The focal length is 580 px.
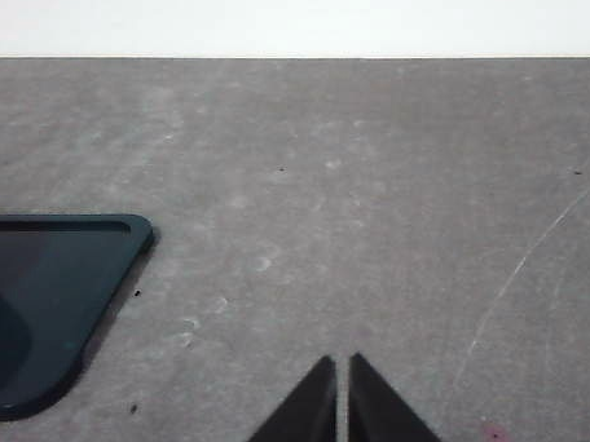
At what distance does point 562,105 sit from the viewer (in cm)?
54.6

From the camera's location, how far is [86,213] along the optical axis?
0.406 meters

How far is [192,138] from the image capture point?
1.718 ft

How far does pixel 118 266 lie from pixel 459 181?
24.7cm

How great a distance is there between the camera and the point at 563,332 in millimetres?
289

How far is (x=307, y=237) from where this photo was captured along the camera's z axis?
380 millimetres

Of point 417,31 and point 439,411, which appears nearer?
point 439,411

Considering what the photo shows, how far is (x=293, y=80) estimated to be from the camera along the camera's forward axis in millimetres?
645

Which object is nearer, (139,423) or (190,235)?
(139,423)

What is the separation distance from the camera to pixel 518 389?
260 mm

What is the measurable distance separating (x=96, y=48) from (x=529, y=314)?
621 mm

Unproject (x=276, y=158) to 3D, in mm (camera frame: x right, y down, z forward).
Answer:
(-15, -51, 481)

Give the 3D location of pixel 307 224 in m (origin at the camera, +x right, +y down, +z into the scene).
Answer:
(0.008, 0.002, 0.392)

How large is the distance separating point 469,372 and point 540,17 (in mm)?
521

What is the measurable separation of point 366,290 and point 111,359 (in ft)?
0.455

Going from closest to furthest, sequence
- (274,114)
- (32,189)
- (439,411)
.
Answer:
(439,411)
(32,189)
(274,114)

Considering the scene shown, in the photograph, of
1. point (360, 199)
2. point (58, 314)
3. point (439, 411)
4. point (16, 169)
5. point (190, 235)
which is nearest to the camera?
point (439, 411)

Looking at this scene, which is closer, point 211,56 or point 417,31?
point 417,31

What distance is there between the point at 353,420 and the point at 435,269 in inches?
9.83

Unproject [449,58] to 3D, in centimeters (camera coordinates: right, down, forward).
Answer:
(18.3, -19.3, 68.5)

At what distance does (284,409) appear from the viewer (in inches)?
3.80

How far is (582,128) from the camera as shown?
0.500 meters

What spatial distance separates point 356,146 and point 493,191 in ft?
0.419
